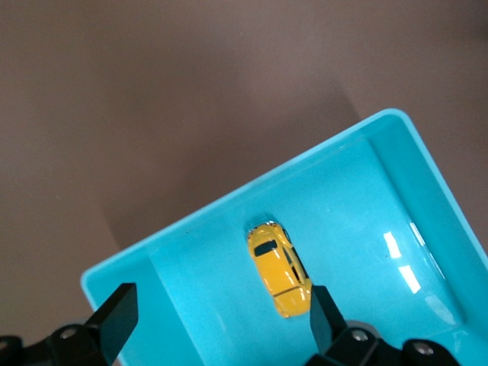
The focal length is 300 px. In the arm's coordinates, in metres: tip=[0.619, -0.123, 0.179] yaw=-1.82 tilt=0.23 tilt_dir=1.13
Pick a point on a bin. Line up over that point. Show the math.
Bin: at (366, 205)
Spot straight below the gripper: (267, 228)
Offset right in the picture ≈ 0.103 m
Offset up in the picture ≈ 0.024 m
Picture right, in the arm's axes = (cos(yaw), sin(yaw)) = (cos(-1.82), sin(-1.82)) = (-0.247, -0.969)
Picture up, in the arm's axes = (-sin(yaw), cos(yaw)) = (0.969, -0.247)
Move = offset right × picture right + offset up × picture up = 0.103 × (-0.247, -0.969) + 0.024 × (0.969, -0.247) = (-0.002, -0.106) m
New position = tip + move = (0.619, -0.123) + (-0.002, -0.106) = (0.617, -0.229) m
Length of the move = √((-0.002)² + (-0.106)²) = 0.106 m
Lined up before the move (within 0.02 m)? 0.106 ≥ 0.02, so no
